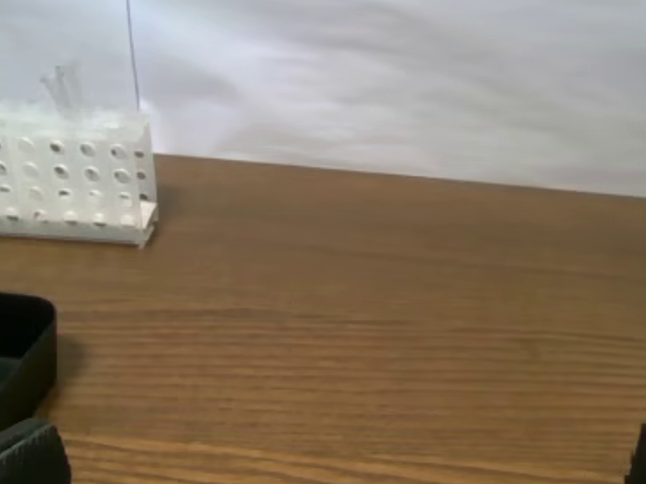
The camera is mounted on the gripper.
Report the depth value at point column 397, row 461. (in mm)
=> 302 millimetres
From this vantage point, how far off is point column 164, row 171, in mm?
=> 596 millimetres
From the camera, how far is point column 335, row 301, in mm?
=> 425 millimetres
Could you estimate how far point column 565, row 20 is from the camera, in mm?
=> 543 millimetres
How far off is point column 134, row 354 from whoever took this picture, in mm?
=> 362 millimetres
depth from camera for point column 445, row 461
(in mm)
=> 304 millimetres
